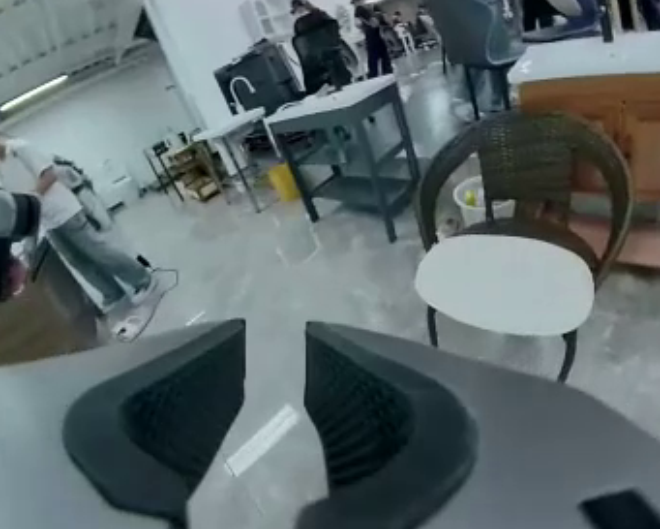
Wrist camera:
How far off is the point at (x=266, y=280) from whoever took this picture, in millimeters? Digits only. 1759
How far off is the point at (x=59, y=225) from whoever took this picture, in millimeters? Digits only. 1351
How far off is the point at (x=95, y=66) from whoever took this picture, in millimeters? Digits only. 3062
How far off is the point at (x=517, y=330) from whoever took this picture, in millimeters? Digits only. 581
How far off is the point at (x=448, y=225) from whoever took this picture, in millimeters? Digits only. 1467
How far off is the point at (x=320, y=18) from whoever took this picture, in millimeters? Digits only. 2109
